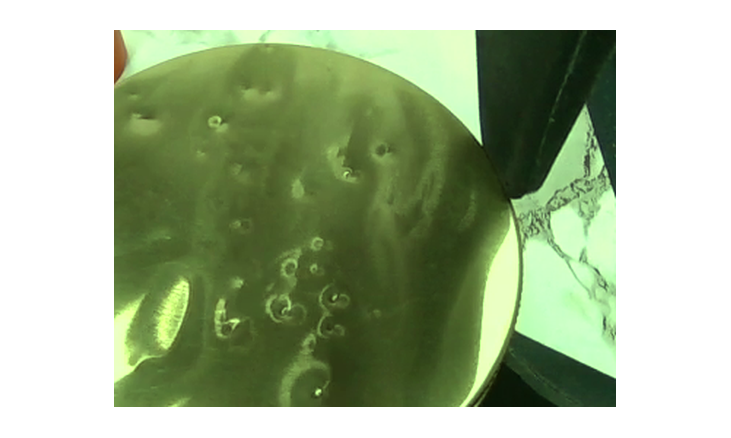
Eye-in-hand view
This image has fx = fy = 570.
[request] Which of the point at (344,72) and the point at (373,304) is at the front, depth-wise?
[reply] point at (373,304)
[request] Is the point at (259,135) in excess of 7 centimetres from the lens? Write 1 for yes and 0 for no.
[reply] 1
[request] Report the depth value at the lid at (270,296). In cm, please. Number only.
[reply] 8.2
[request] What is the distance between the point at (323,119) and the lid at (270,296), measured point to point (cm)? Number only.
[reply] 3.4
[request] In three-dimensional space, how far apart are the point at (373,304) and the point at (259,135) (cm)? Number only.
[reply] 3.5
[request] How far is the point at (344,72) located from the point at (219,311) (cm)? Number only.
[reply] 5.1
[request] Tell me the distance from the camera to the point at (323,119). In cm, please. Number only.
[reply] 10.0
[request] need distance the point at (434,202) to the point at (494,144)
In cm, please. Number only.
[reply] 1.4
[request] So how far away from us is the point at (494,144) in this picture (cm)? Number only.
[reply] 9.5
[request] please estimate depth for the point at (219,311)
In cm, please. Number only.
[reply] 8.0
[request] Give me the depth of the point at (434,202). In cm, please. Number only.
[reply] 9.3
